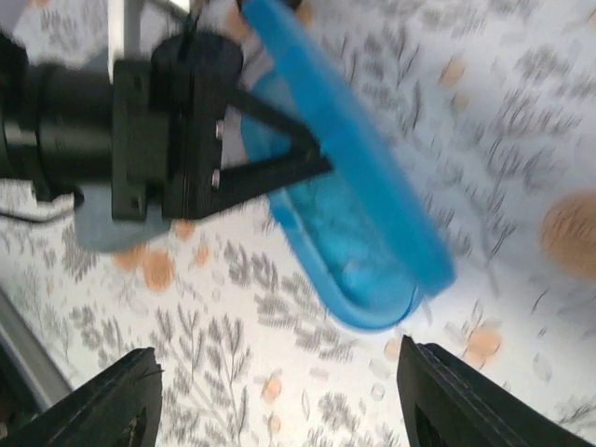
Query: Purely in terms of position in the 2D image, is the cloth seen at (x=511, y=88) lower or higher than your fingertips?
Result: higher
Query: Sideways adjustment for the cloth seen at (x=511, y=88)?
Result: right 11.1 cm
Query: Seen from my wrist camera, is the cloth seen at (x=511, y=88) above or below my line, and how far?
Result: up 4.9 cm
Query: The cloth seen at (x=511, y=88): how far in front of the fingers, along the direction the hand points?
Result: 14.0 cm
